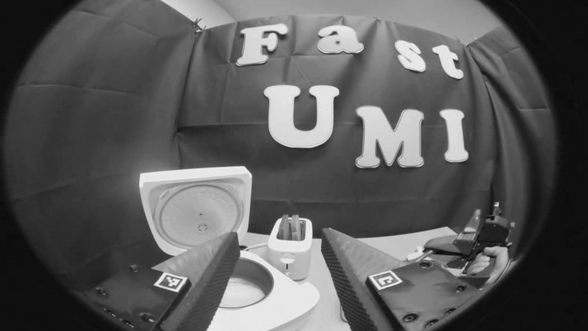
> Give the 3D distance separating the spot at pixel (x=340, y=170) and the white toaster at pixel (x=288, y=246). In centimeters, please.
47.1 centimetres
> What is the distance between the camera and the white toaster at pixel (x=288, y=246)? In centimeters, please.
50.8 centimetres
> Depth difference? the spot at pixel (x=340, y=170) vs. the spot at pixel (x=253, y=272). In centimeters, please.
40.5 centimetres
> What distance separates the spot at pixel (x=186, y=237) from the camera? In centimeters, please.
36.6 centimetres
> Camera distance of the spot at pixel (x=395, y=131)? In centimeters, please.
76.7 centimetres
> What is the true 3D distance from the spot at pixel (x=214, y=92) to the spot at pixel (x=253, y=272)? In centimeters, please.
94.7 centimetres
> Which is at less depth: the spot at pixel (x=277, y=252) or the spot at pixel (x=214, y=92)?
the spot at pixel (x=277, y=252)
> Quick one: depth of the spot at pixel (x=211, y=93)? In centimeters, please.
85.6 centimetres
